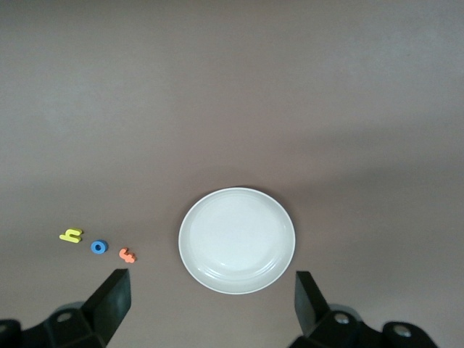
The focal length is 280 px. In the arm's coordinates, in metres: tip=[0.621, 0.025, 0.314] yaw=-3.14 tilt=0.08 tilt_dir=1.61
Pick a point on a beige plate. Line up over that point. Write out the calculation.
Beige plate: pixel (238, 240)
Going straight down, the gripper lands at: (224, 173)
Error right in the picture ≈ 0.021 m
Error up in the picture ≈ -0.121 m
Picture right, in the arm's axes = (cos(yaw), sin(yaw)) = (cos(-3.14), sin(-3.14)) = (-1.000, -0.002)
Picture up, in the arm's axes = (-sin(yaw), cos(yaw)) = (0.002, -1.000)
Move = error right · picture right + error up · picture up = 0.021 · (-1.000, -0.002) + (-0.121) · (0.002, -1.000) = (-0.021, 0.121) m
Goal = tip + move = (0.621, 0.025) + (-0.021, 0.121) = (0.600, 0.146) m
Distance to move = √((-0.021)² + 0.121²) = 0.123 m
Lined up before the move (within 0.02 m)? 0.123 ≥ 0.02, so no
